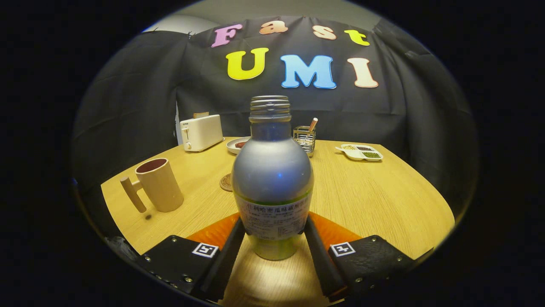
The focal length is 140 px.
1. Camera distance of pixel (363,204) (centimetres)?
21.5 cm
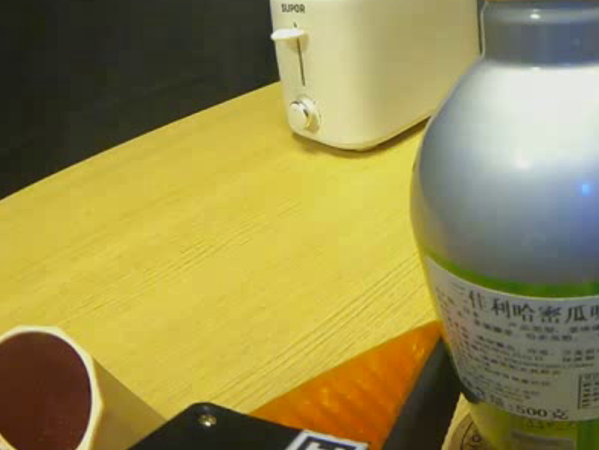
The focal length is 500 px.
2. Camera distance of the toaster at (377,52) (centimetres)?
41.8 cm
